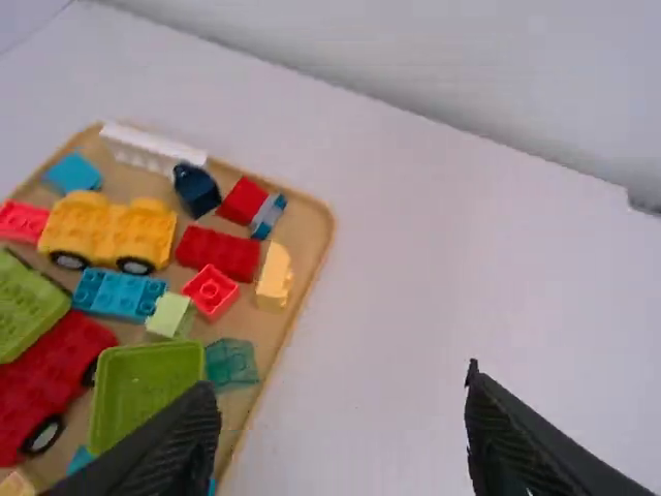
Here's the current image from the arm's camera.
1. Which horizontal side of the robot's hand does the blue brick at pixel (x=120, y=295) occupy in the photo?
Left.
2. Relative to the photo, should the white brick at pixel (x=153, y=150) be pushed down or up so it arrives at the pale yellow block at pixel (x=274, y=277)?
Down.
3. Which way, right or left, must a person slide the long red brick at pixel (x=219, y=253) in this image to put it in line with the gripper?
Right.
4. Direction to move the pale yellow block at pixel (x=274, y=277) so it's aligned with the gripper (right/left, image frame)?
Right.
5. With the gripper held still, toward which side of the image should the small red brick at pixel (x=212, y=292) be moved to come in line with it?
Right.
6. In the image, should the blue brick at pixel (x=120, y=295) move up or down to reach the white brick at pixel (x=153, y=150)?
Up.
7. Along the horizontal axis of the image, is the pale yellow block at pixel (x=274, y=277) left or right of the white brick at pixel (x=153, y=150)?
Right.
